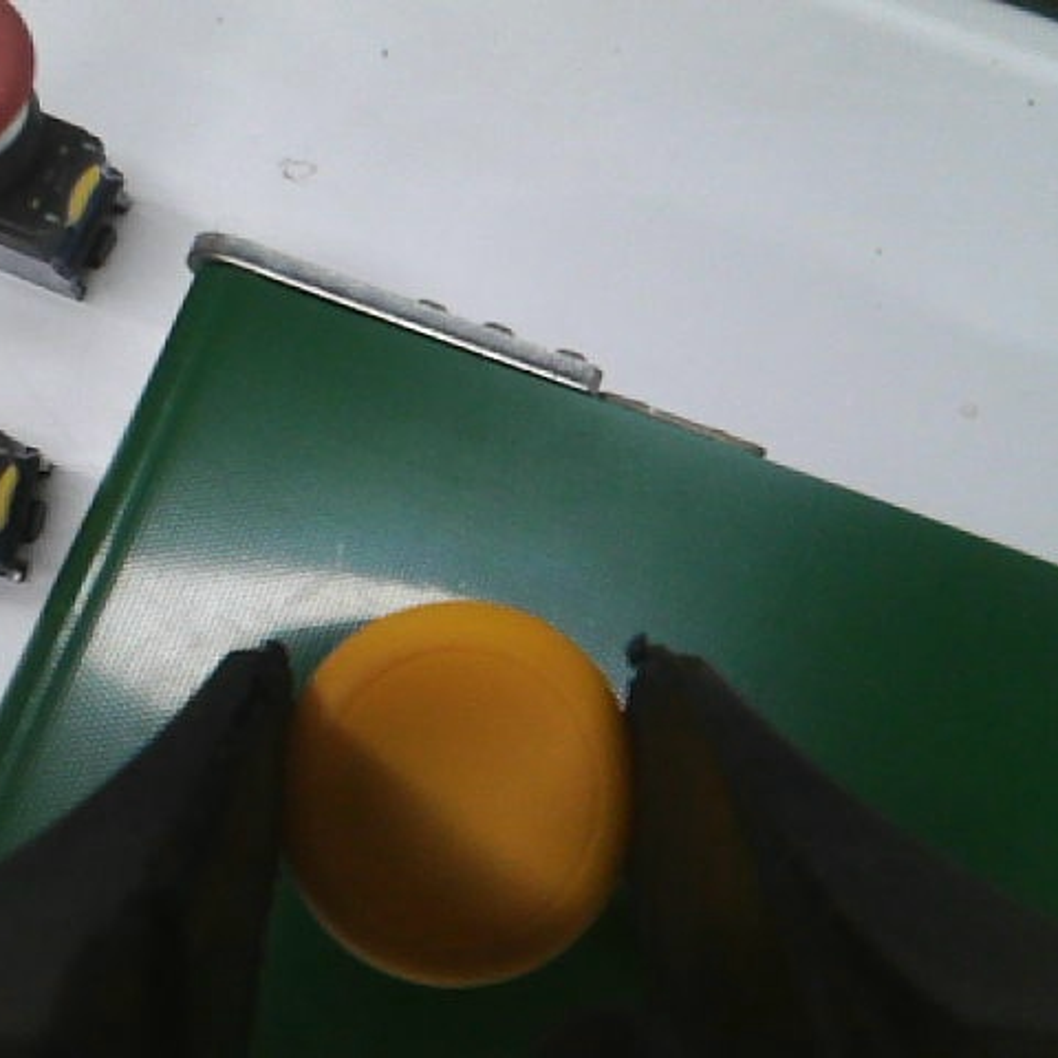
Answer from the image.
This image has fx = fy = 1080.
Q: What distance separates the yellow button @ (455,754) from the camera?
[A] 9.2 inches
[B] 18.4 inches
[C] 4.6 inches
[D] 2.3 inches
A: C
Q: I'm about to grab the yellow button @ (455,754). How wide is it?
[A] 0.8 inches
[B] 1.5 inches
A: B
